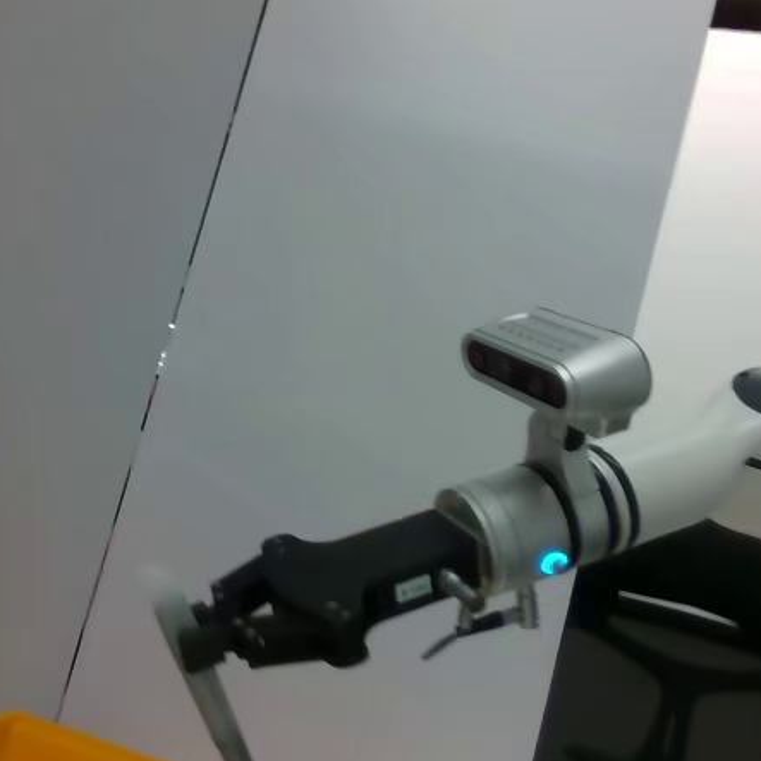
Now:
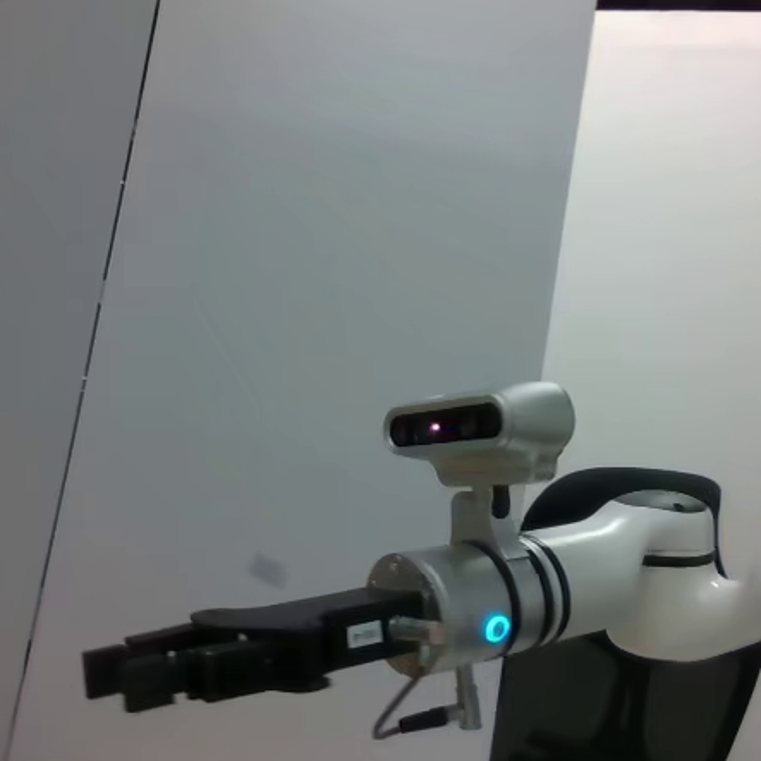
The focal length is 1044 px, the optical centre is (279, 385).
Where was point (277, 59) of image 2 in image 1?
[381, 55]
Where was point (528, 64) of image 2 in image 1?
[634, 78]
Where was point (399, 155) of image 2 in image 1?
[495, 160]
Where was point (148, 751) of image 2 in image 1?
[193, 722]
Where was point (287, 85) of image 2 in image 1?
[389, 81]
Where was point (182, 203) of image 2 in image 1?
[274, 191]
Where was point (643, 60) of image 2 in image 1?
[748, 81]
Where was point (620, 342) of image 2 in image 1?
[698, 366]
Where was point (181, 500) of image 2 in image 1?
[246, 482]
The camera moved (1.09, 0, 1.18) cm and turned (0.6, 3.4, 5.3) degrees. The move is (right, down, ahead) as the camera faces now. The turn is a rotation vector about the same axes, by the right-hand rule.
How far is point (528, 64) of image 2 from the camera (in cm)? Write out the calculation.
Match in image 1: (634, 78)
Lens distortion: small
With the camera's turn undone = (634, 78) rotated by (-0.6, -3.4, -5.3) degrees = (537, 67)
Disparity in x = 537 − 528 = 9 px, too small to triangulate
Depth by eye ≈ 92.5 cm
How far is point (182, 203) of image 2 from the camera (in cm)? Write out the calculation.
Match in image 1: (274, 191)
Lens distortion: small
With the camera's turn undone = (274, 191) rotated by (-0.6, -3.4, -5.3) degrees = (195, 206)
Disparity in x = 195 − 182 = 13 px
Pixels from centre = 195 − 279 = -84 px
Depth = (focal length × move right − pixels from centre × move ahead) / disparity = (1044 × 1.09 − (-84) × 1.18) / 13 = (1137.96 − (-99.12)) / 13 = 1237.08 / 13 = 95.2 cm
